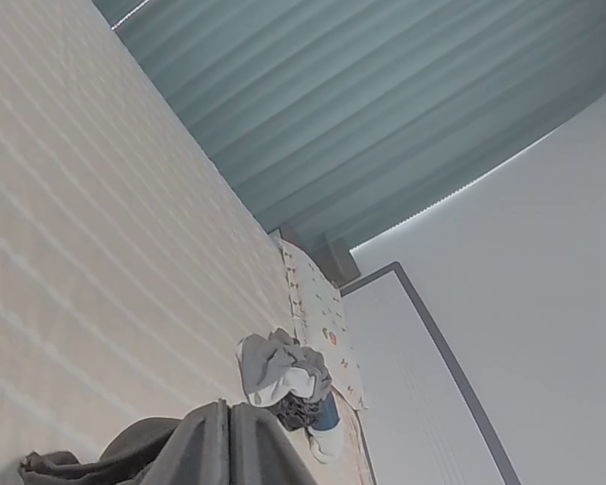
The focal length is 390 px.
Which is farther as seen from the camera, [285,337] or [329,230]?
[329,230]

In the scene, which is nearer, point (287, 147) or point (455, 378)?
point (455, 378)

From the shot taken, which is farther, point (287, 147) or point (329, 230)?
point (329, 230)

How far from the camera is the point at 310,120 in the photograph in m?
1.864

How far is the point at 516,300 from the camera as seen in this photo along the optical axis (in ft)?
4.984

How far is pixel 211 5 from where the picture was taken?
1495 mm

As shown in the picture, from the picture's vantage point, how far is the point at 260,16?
1.558 metres

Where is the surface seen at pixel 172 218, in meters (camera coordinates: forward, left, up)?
(0.909, 0.313, 0.056)

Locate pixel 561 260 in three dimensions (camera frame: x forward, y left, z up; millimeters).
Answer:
(1526, -1081, -89)

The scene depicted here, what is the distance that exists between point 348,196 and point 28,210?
179.8 cm

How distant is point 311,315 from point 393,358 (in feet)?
1.416

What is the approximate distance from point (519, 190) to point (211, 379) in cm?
185.5

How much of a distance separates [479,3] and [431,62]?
1.275ft

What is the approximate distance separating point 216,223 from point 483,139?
5.340 ft

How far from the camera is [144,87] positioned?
3.938 feet

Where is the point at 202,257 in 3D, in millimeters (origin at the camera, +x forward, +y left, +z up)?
(961, 249, -41)

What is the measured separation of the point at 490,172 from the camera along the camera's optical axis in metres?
2.156

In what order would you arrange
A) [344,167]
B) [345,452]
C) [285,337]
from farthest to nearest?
1. [344,167]
2. [345,452]
3. [285,337]

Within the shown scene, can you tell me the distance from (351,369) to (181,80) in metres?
1.438

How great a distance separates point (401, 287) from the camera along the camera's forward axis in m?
1.859

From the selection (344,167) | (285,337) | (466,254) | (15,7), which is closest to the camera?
(15,7)

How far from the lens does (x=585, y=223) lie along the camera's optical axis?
1.578 metres

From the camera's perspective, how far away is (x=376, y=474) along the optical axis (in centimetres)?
126.5
